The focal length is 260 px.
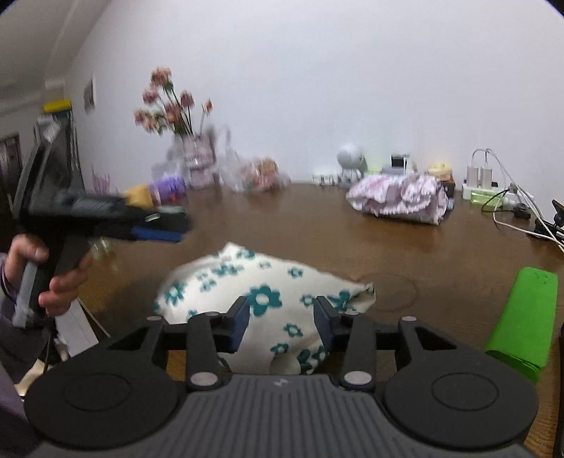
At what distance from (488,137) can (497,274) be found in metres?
0.542

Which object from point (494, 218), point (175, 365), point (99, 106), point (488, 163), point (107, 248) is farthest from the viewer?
point (99, 106)

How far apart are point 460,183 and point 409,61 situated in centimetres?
40.2

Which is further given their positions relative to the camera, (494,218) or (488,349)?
(494,218)

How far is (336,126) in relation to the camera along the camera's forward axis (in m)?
0.813

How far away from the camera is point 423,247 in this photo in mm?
362

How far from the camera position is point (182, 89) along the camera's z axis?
1123 millimetres

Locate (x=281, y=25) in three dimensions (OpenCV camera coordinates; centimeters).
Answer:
(-1.5, -79.2, 74.0)

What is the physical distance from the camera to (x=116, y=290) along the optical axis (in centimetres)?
34.0

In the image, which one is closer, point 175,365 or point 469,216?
point 175,365

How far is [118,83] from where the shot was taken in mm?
1443

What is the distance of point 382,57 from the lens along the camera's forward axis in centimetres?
62.8

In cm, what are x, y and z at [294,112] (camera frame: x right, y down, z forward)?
(3.4, -45.7, 87.3)

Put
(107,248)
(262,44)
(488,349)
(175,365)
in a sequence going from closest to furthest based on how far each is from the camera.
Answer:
(488,349) → (175,365) → (107,248) → (262,44)

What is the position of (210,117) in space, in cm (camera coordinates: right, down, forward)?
(-34.7, -56.2, 109.4)

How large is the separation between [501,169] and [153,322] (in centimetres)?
86.0

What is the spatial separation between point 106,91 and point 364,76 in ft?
6.852

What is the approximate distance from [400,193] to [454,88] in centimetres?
46.6

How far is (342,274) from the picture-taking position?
1.069 feet

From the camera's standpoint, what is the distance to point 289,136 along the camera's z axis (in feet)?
3.026

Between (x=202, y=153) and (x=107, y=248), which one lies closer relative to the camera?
(x=107, y=248)

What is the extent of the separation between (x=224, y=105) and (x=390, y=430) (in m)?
1.203

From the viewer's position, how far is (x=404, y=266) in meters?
0.322
